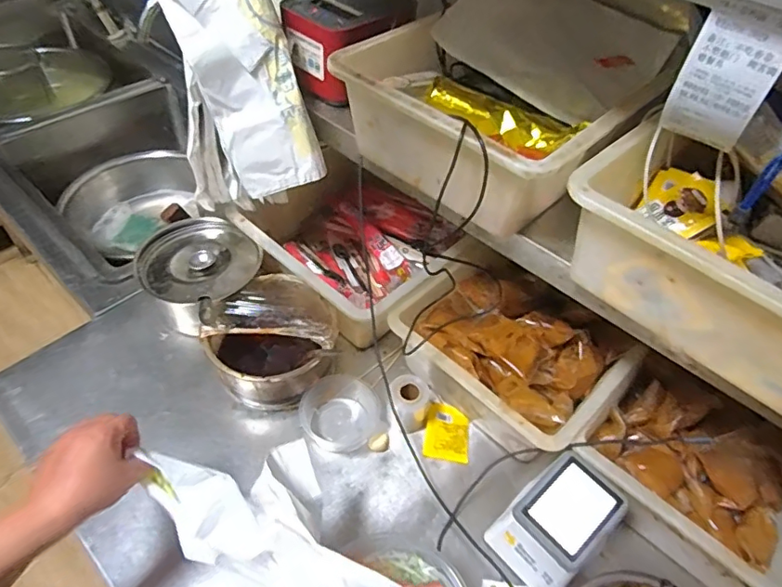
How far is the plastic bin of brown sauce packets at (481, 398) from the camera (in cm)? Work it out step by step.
Opposite edges: (388, 316), (620, 400)
True size: about 34.1 cm
Size in pixels = sqrt((620 - 388)^2 + (400 - 316)^2) = 247 px
Focal length: about 530 px
Depth = focal length * true size / size in pixels = 530 * 34.1 / 247 = 73.2 cm
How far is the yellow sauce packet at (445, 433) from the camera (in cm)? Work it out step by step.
Opposite edges: (445, 403), (445, 461)
True size: about 7.9 cm
Size in pixels = 461 - 403 = 58 px
Depth = focal length * true size / size in pixels = 530 * 7.9 / 58 = 72.2 cm
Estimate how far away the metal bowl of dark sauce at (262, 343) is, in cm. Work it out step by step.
Opposite edges: (220, 376), (329, 304)
True size: about 18.2 cm
Size in pixels = sqrt((329 - 220)^2 + (376 - 304)^2) = 131 px
Depth = focal length * true size / size in pixels = 530 * 18.2 / 131 = 73.6 cm
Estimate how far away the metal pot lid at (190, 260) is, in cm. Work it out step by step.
Opposite edges: (134, 271), (260, 249)
True size: about 19.0 cm
Size in pixels = sqrt((260 - 134)^2 + (271 - 249)^2) = 128 px
Depth = focal length * true size / size in pixels = 530 * 19.0 / 128 = 78.7 cm
